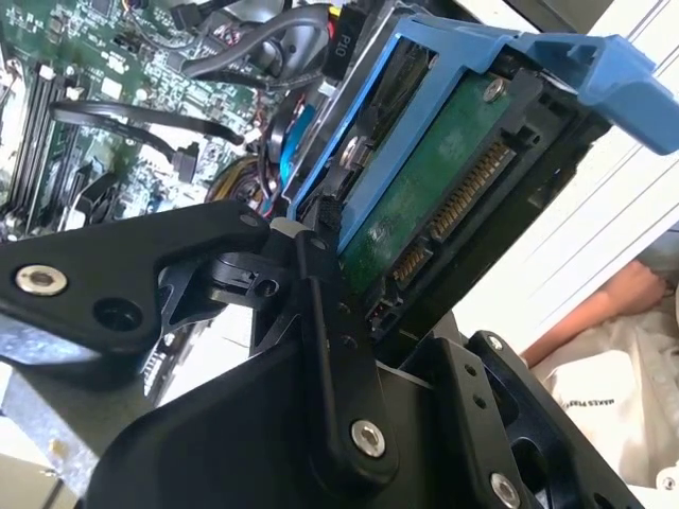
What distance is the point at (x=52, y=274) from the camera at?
Approx. 2.6 in
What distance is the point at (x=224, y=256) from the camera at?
Approx. 3.9 in
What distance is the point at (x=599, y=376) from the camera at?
Approx. 22.6 in
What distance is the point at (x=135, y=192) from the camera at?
Approx. 14.8 in
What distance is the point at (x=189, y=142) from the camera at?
Approx. 13.8 in
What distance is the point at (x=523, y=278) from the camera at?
Approx. 17.6 in
